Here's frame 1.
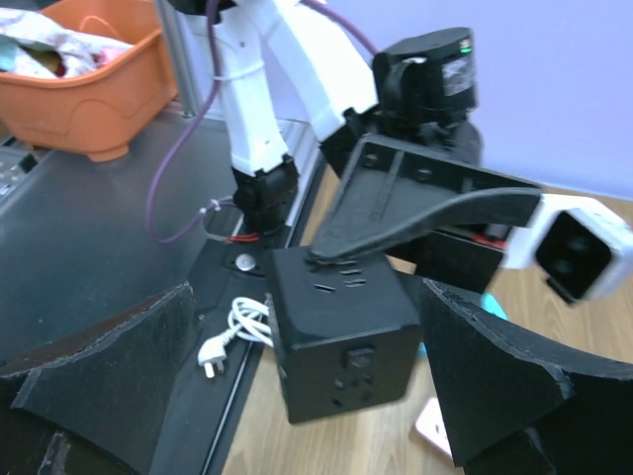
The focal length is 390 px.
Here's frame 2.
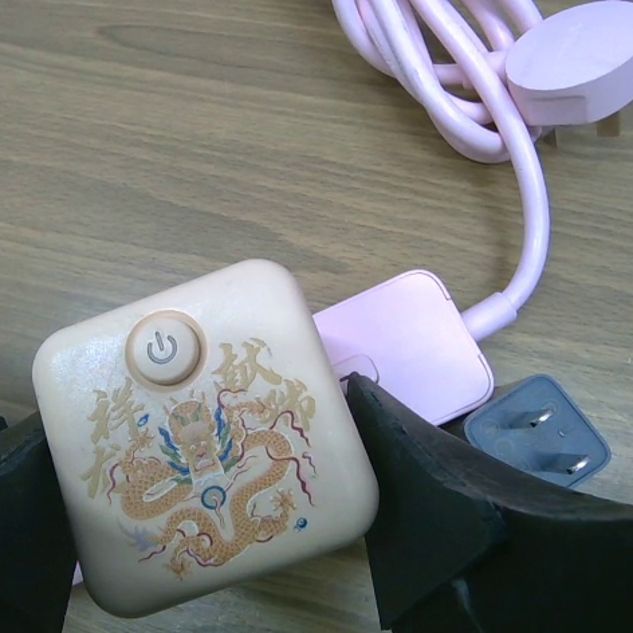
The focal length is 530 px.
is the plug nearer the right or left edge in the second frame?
Right.
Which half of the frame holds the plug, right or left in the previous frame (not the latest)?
Left.
